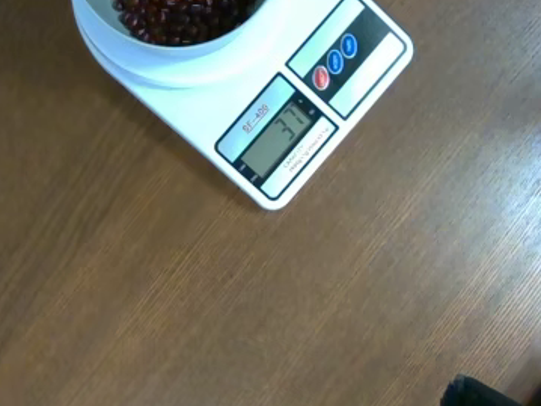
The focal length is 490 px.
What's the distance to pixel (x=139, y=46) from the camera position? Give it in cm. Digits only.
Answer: 27.2
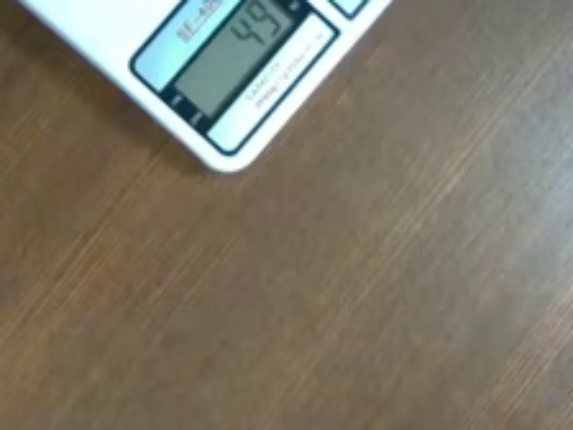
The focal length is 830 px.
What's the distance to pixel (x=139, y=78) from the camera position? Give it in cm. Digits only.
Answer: 31.9
